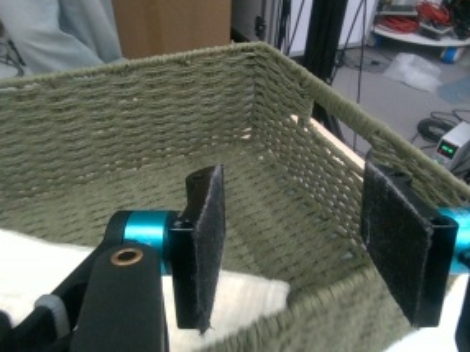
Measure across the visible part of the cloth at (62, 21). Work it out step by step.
Actual size ≈ 35.4 cm
Endpoints: (6, 29), (112, 14)
Size in the image = √((112 − 6)² + (29 − 14)²) = 107 px
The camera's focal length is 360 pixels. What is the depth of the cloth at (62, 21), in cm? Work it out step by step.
Depth = focal length × actual size ÷ size in the image = 360 × 35.4 ÷ 107 = 119.1 cm
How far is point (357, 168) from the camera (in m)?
0.284
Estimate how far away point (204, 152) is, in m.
0.389
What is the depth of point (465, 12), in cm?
257.4
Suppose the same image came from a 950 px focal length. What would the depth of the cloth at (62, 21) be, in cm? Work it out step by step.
Depth = focal length × actual size ÷ size in the image = 950 × 35.4 ÷ 107 = 314.3 cm
